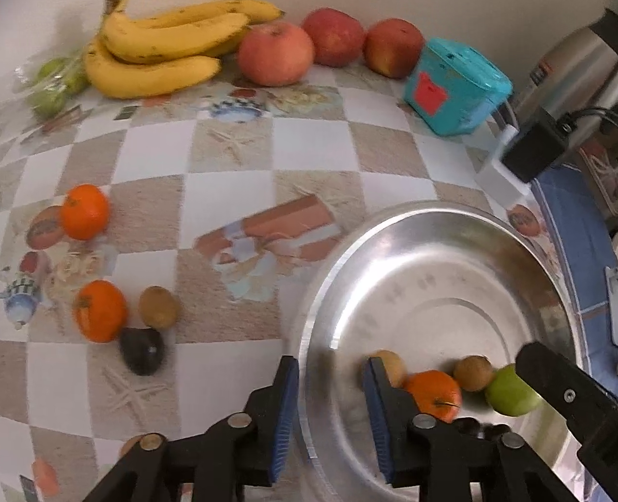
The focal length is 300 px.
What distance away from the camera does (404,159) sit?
24.0 centimetres

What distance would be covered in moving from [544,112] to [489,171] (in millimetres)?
83

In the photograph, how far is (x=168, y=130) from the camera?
219 millimetres

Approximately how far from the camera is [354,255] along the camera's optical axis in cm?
16.2

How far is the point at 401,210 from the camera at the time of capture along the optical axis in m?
0.176

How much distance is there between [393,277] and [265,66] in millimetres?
211

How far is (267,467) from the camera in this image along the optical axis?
6.0 centimetres

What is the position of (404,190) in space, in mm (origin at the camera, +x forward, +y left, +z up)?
(224, -74, 49)

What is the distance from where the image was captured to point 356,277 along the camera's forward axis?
0.173 meters

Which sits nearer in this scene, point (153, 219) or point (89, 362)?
point (89, 362)

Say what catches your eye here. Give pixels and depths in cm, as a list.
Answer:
- dark avocado-like fruit [143,351]: 13.4 cm
- checked tablecloth [313,158]: 22.3 cm
- brown kiwi [158,308]: 14.5 cm
- wide shiny steel basin [444,236]: 19.5 cm

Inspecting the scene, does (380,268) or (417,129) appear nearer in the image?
(380,268)

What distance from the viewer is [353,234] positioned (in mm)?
165

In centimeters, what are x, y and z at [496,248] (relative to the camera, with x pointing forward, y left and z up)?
(19.6, -14.2, 0.5)

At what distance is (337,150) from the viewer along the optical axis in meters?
0.230

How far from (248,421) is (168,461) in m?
0.027

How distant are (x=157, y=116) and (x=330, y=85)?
170 millimetres

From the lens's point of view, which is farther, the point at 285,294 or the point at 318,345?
the point at 285,294
